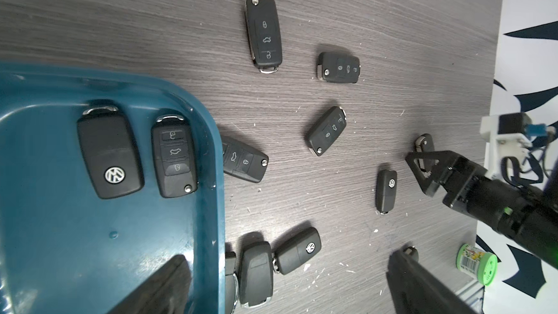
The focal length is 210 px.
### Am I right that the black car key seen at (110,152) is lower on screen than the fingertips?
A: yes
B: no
B

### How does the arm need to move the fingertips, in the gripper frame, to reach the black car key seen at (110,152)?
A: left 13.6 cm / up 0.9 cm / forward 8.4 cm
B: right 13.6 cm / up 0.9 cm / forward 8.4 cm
A

